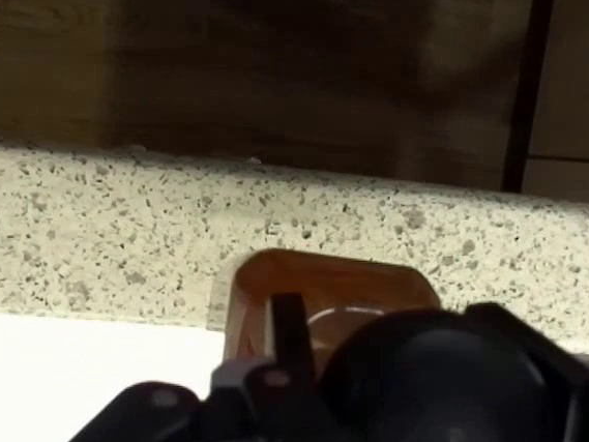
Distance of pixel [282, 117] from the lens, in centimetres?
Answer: It's 132.4 centimetres away.
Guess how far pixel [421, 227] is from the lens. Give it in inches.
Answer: The depth is 17.9 inches.
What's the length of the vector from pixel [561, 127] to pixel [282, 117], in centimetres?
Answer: I'd say 45.4 centimetres.
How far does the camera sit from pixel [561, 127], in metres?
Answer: It's 1.249 metres away.
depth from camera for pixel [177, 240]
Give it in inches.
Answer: 16.4 inches from the camera.
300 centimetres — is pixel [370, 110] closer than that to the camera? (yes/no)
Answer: Yes.
